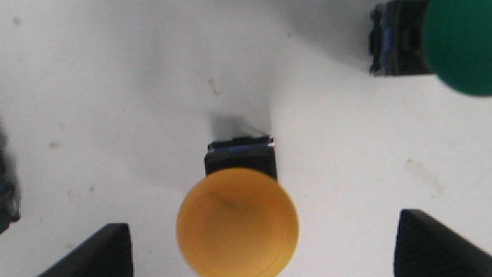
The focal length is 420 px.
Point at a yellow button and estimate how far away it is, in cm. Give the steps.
Pixel: (238, 223)
Endpoints: (177, 228), (297, 228)
Apparent span = 297 - 177 = 120 px
Actual span ≈ 3.8 cm
Distance = focal length * actual span / apparent span = 420 * 3.8 / 120 = 13.3 cm
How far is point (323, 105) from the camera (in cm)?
20.5
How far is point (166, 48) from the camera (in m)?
0.198
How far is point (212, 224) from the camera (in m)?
0.130
